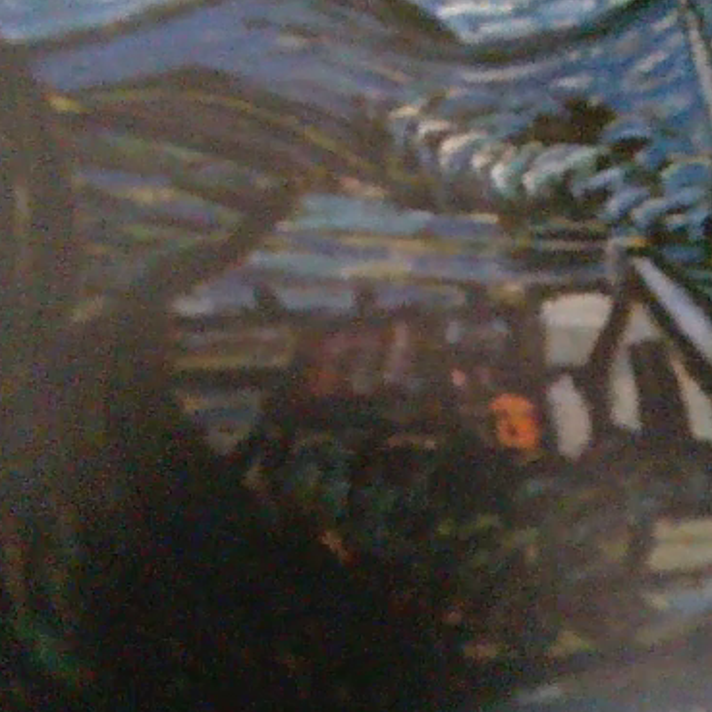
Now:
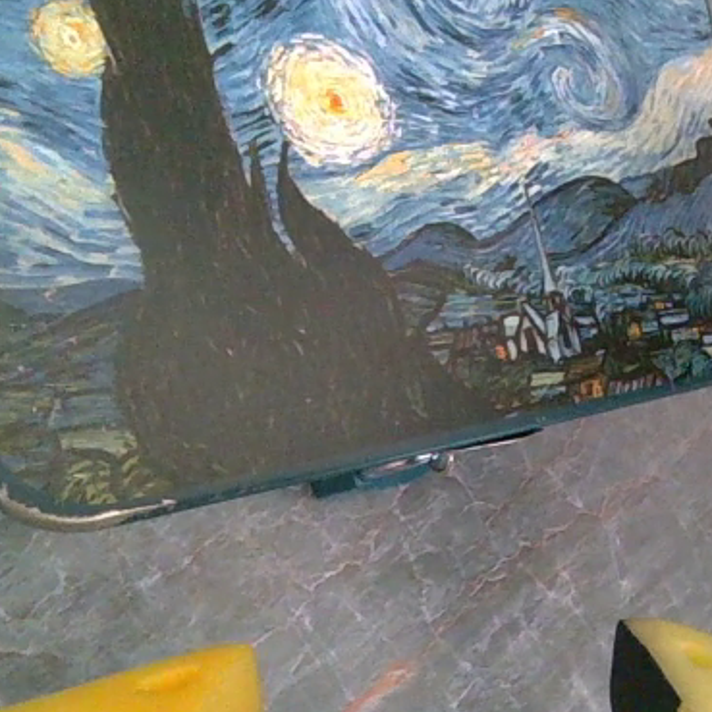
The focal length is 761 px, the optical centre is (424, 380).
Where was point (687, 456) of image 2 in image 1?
out of view
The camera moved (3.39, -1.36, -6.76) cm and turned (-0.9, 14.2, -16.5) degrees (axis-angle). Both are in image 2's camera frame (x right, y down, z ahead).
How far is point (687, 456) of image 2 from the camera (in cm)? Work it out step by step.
Match in image 1: out of view, so can't triangulate
Estimated depth ≈ 26.9 cm
